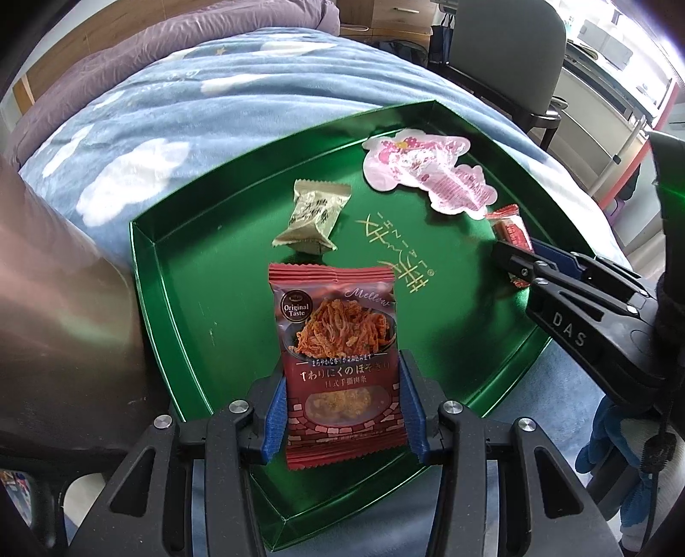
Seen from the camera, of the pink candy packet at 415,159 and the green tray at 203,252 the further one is the pink candy packet.
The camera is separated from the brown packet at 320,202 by six inches.
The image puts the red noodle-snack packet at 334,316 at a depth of four inches.
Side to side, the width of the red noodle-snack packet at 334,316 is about two inches.
